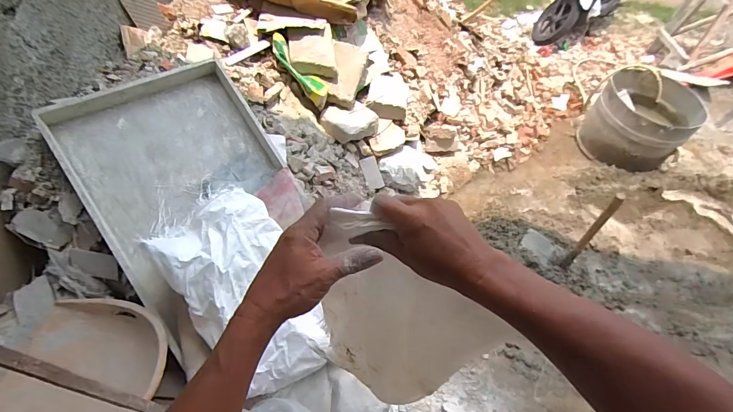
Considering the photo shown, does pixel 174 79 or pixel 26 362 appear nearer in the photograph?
pixel 26 362

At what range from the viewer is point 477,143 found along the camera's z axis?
7.777 ft

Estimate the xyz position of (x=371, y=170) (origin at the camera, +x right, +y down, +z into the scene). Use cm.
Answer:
(2.3, -16.6, 177.7)

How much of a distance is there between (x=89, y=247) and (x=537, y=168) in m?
2.357

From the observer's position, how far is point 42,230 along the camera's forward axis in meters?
1.213

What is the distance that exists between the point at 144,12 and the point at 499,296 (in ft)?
5.997

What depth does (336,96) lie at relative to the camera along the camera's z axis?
1713 mm

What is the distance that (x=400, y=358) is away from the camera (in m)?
0.608

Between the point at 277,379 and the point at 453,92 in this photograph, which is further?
the point at 453,92

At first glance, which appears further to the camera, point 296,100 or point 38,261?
point 296,100

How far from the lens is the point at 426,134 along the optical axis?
213.7 centimetres

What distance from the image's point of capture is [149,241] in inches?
41.07

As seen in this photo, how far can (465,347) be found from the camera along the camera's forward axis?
0.520 meters

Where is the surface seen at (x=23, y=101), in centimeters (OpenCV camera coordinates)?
(-110.0, -33.4, 120.2)

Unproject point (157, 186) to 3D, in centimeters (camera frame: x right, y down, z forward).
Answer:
(-73.0, -7.0, 130.8)

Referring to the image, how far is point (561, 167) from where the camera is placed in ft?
7.918

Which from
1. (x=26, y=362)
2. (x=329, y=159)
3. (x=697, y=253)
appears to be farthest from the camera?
(x=697, y=253)

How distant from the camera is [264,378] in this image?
42.57 inches

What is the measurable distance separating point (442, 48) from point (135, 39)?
167.2 cm

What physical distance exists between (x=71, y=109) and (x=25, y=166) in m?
0.228

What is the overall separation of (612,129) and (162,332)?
2570 mm

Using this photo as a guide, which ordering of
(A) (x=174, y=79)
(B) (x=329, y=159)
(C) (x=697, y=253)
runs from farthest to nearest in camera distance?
(C) (x=697, y=253), (B) (x=329, y=159), (A) (x=174, y=79)

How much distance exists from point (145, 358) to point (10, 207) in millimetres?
630
